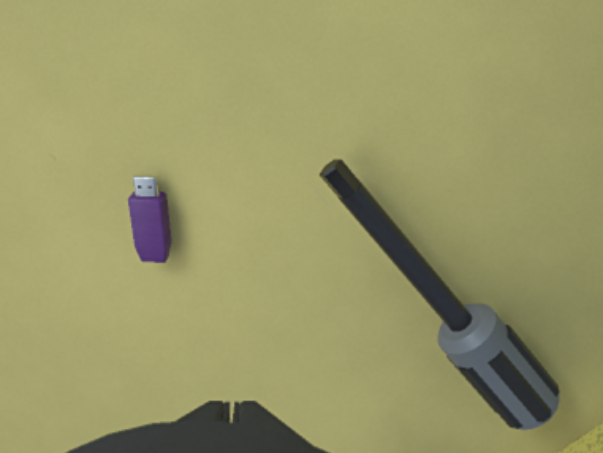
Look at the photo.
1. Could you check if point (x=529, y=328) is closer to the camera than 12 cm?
Nope.
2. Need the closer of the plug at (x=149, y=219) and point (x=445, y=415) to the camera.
The plug at (x=149, y=219).
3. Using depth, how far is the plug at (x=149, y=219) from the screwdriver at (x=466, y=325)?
About 10.9 cm.
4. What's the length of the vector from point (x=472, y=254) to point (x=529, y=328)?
About 3.7 cm.
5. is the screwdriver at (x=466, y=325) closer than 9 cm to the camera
Nope.
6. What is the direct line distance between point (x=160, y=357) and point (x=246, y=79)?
About 12.0 cm.
